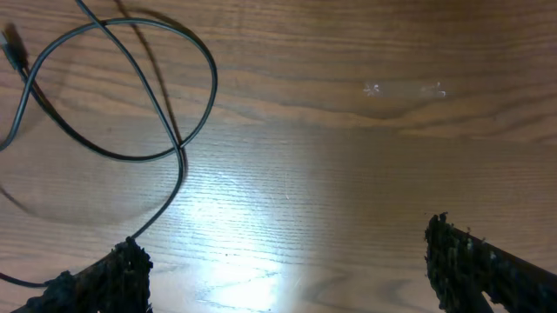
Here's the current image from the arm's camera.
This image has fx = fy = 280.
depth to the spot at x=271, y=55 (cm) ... 27.4
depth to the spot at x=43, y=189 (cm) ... 31.3
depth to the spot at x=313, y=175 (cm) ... 30.8
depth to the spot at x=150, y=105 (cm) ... 28.7
